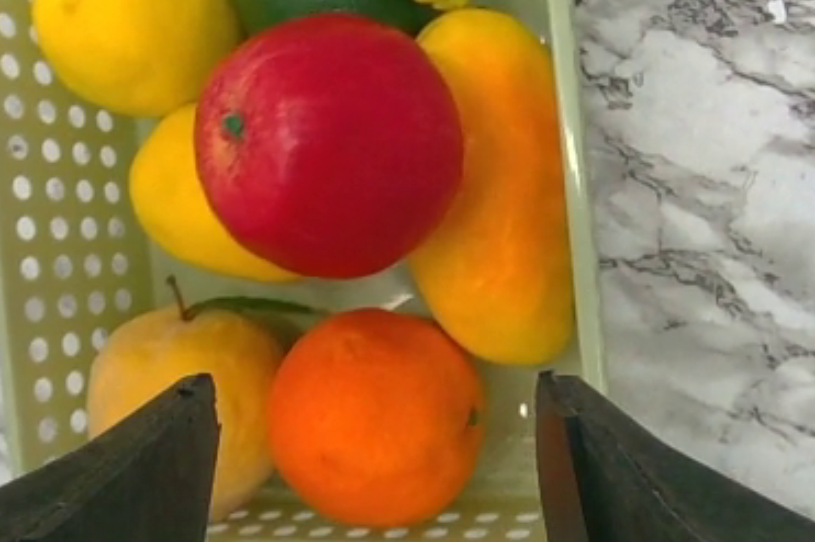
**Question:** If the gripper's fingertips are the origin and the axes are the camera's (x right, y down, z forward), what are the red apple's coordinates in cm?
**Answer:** (-1.5, -5.5, 7.2)

